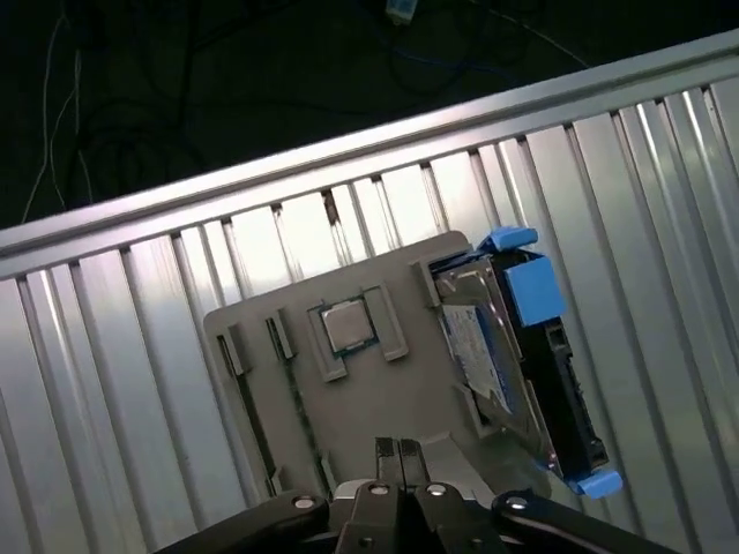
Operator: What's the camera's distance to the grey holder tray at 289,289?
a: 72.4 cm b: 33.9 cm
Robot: b
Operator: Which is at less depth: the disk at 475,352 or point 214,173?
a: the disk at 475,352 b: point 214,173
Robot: a
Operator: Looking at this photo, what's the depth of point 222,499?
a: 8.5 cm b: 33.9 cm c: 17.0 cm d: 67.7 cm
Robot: b
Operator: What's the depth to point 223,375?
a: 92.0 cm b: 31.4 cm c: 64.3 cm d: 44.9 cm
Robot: b
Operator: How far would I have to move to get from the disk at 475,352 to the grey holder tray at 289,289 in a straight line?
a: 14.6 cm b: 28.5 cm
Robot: a
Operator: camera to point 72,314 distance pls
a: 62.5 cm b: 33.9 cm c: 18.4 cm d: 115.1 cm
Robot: b
